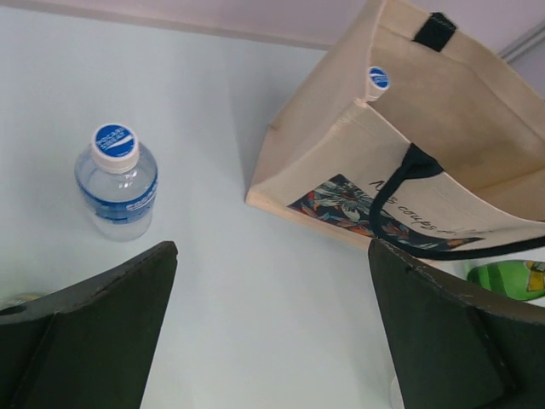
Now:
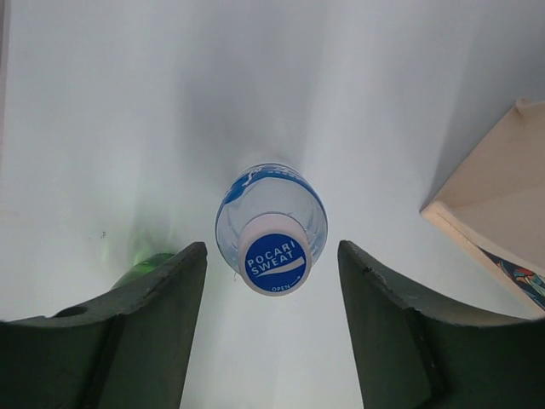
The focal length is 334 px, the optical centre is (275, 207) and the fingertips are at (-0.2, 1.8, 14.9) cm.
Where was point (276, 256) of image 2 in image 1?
[113, 136]
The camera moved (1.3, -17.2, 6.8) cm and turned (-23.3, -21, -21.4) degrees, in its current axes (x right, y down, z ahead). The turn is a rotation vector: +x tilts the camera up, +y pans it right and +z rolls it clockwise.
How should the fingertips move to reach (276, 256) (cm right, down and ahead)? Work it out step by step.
In image 1: (113, 136)
Lens distortion: small
Without the rotation = (113, 136) rotated by (23.3, 21, 21.4) degrees = (294, -54)
Parallax in y = -54 - 256 = -310 px
Pixels from centre = -54 - 207 = -261 px
Depth = (focal length * move down - pixels from centre * move ahead) / parallax = (334 * (-17.2) - (-261) * 6.8) / (-310) = (-5744.8 - (-1774.8)) / (-310) = -3970 / (-310) = 12.8 cm
Right of the camera = (x - centre x) * depth / focal length = (276 - 275) * 12.8 / 334 = 0.0 cm
Down from the camera = (y - centre y) * depth / focal length = (256 - 207) * 12.8 / 334 = 1.9 cm
From the fingertips = (right, down, depth) - fingertips = (0.0, 1.9, 12.8) - (-0.2, 1.8, 14.9) = (0.2, 0.1, -2.1) cm
If I closed now, would that point be between the fingertips? maybe
